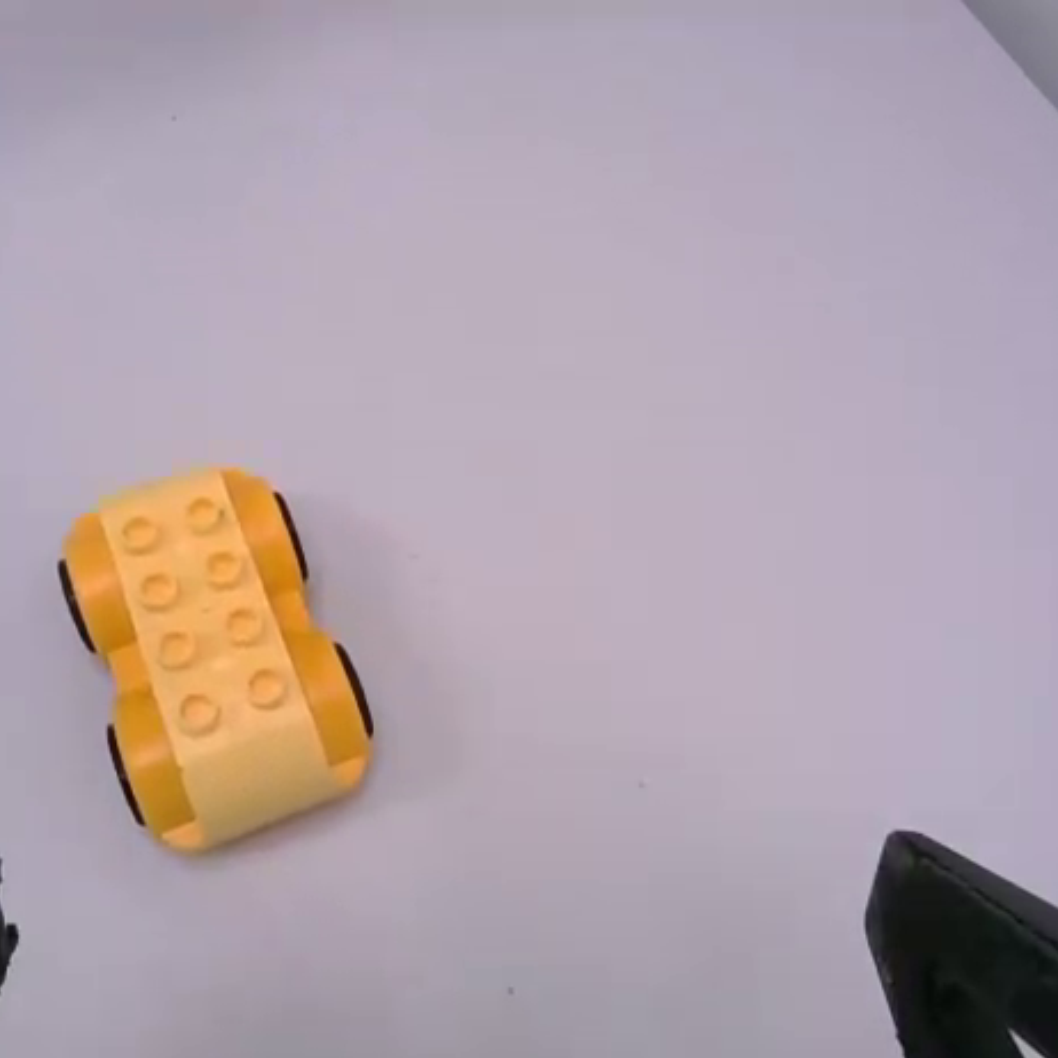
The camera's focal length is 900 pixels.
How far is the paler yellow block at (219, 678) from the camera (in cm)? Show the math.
Physical size ≈ 8.7 cm
Opposite edges: (147, 486), (273, 821)
Size in the image = √((273 - 147)² + (821 - 486)²) = 358 px
Depth = focal length · physical size / size in the image = 900 · 8.7 / 358 = 21.9 cm
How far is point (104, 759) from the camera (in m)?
0.232
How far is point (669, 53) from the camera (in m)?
0.381
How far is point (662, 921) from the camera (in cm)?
22.8
